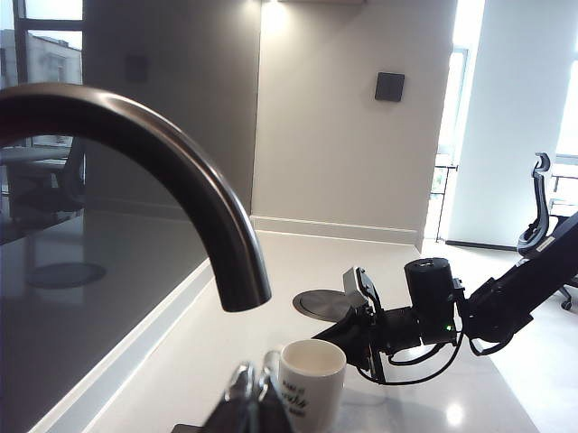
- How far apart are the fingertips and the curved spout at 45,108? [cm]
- The curved spout at 45,108 is located 14.2 centimetres from the end effector's fingertips.
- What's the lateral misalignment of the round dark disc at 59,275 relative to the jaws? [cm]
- The left-right offset of the round dark disc at 59,275 with respect to the end effector is 26.0 centimetres to the left.
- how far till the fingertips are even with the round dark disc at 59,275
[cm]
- Along the gripper's pointing direction, the round dark disc at 59,275 lies ahead of the fingertips by 30.6 centimetres.
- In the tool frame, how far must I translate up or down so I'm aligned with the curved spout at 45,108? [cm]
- The up/down move of the end effector in its own frame that lines it up with the curved spout at 45,108 is 3.7 centimetres up.
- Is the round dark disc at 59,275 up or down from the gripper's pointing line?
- To aim directly at the round dark disc at 59,275, the end effector must shift, in its own frame, down.
